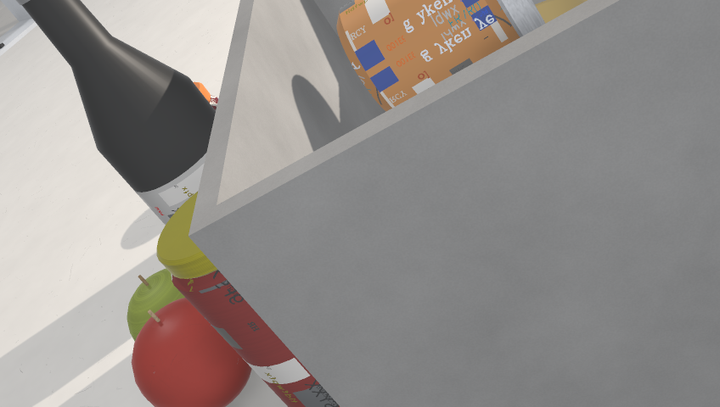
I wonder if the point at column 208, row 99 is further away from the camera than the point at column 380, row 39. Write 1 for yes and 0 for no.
1
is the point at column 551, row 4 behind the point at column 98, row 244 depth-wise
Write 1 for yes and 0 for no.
0
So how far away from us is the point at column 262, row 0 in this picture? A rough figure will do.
The z-distance from the camera to the point at column 262, row 0 is 0.51 m.
